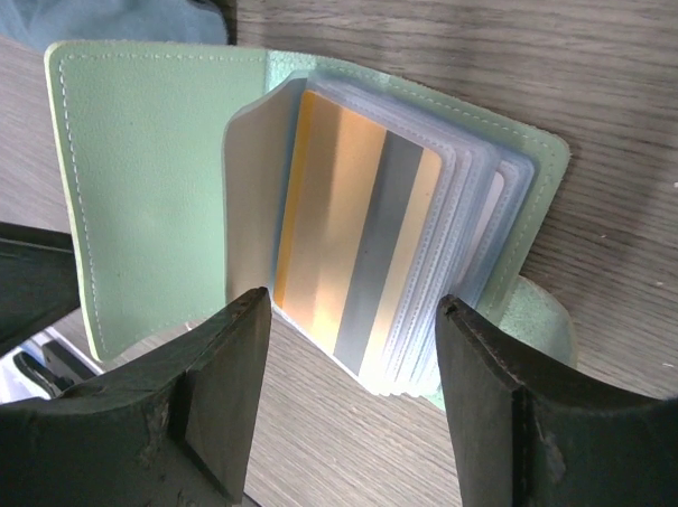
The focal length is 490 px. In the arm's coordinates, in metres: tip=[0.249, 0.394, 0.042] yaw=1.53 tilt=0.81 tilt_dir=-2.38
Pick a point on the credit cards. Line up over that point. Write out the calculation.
Credit cards: at (356, 238)
Spot straight below the gripper: (355, 300)
Error right in the picture ≈ -0.001 m
Error up in the picture ≈ 0.020 m
Picture right, in the arm's axes = (cos(yaw), sin(yaw)) = (cos(1.53), sin(1.53)) = (0.041, 0.999)
Picture up, in the arm's axes = (-sin(yaw), cos(yaw)) = (-0.999, 0.041)
Move = error right × picture right + error up × picture up = -0.001 × (0.041, 0.999) + 0.020 × (-0.999, 0.041) = (-0.020, 0.000) m
Goal = tip + move = (0.249, 0.394) + (-0.020, 0.000) = (0.229, 0.394) m
Length of the move = √((-0.020)² + 0.000²) = 0.02000 m
Lined up before moving (within 0.02 m)? 0.02000 ≥ 0.02, so no
